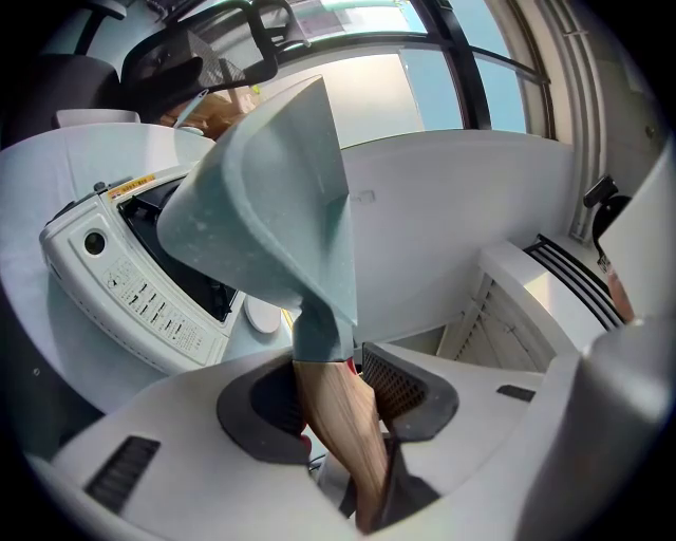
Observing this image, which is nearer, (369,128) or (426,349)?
(369,128)

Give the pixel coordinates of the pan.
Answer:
(264, 201)

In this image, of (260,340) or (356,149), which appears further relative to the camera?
(356,149)

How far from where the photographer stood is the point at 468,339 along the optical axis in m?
2.217

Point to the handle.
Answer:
[339, 423]

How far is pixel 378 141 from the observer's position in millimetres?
886

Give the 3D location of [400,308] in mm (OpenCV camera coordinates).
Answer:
(748, 451, 1775)

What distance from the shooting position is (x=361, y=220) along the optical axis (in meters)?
1.194

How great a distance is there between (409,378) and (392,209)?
126.9 centimetres

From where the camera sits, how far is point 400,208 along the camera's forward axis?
3.778 ft

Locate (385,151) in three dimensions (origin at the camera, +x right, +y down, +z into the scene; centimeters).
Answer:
(32.8, -81.2, 92.4)

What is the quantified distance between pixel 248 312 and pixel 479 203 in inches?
72.38

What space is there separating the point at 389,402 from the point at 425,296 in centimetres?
191.0

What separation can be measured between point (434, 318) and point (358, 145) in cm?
220.8

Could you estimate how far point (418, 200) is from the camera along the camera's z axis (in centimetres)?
111.4

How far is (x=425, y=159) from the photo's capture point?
3.093ft

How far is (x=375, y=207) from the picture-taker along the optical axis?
3.753 feet

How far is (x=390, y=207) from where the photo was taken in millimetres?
1147

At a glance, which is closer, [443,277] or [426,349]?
[443,277]
